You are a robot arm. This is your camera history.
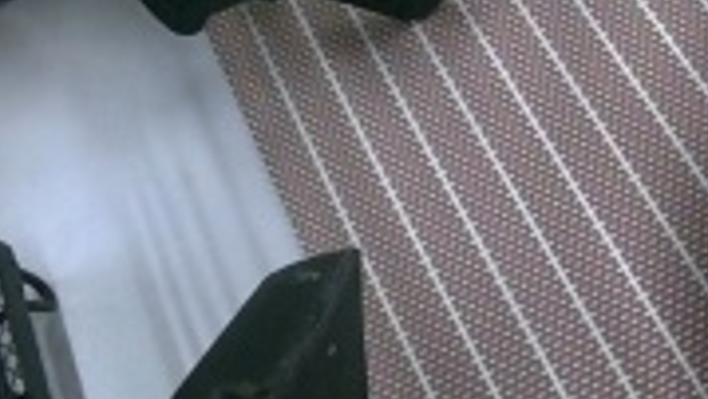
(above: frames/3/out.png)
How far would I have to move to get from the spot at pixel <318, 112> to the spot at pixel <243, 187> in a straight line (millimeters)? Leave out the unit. 27
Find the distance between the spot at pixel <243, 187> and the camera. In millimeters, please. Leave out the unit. 226
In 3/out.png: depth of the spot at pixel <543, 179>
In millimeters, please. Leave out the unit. 198
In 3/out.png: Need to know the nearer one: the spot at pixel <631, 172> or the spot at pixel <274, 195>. spot at pixel <631, 172>
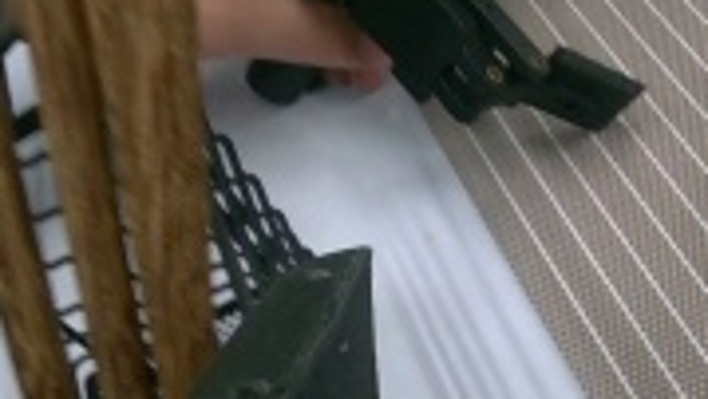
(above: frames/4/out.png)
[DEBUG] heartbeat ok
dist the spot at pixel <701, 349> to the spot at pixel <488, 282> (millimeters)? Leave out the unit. 75
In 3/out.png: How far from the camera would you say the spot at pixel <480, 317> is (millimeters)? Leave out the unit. 190
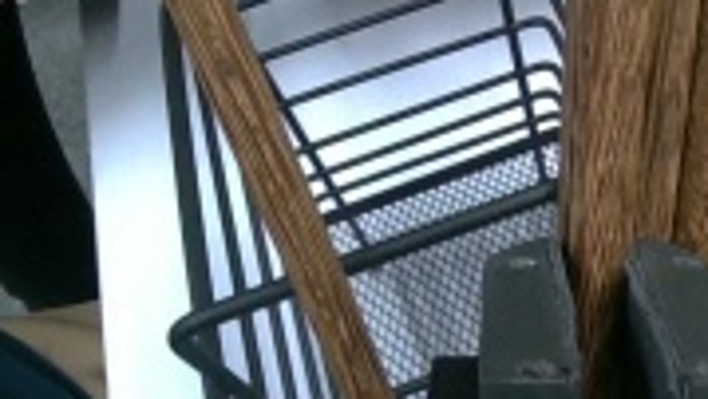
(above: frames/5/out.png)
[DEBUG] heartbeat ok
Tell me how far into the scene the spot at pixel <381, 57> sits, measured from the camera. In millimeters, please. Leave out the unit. 337
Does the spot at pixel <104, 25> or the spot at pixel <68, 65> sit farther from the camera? spot at pixel <68, 65>
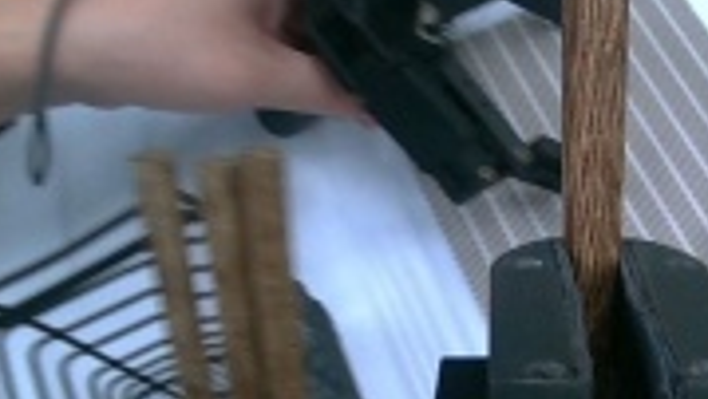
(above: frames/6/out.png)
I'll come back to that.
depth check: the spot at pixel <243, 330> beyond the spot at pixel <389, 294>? no
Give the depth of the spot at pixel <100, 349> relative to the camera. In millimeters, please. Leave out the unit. 383
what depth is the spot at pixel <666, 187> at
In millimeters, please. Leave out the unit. 355
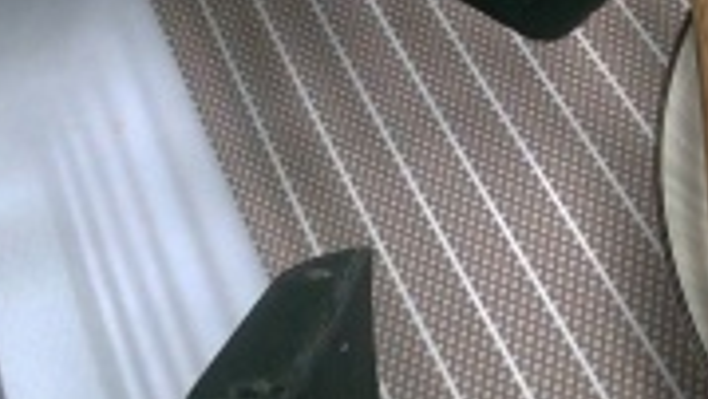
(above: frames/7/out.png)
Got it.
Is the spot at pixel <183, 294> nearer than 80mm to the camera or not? no
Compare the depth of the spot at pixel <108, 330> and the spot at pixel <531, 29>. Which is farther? spot at pixel <108, 330>
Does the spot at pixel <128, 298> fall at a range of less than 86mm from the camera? no
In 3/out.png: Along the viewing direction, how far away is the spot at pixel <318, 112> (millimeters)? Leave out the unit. 227
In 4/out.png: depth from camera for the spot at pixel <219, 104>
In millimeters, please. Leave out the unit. 381
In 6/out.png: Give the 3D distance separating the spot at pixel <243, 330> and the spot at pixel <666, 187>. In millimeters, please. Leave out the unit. 249
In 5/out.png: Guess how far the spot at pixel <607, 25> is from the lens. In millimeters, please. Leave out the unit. 83
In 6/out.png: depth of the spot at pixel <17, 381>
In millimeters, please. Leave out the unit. 390
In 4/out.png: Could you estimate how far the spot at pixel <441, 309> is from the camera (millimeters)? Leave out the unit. 288
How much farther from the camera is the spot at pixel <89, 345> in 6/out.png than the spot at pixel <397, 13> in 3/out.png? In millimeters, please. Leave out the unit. 149
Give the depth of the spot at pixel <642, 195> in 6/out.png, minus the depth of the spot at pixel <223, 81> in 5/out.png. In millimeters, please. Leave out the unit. 263
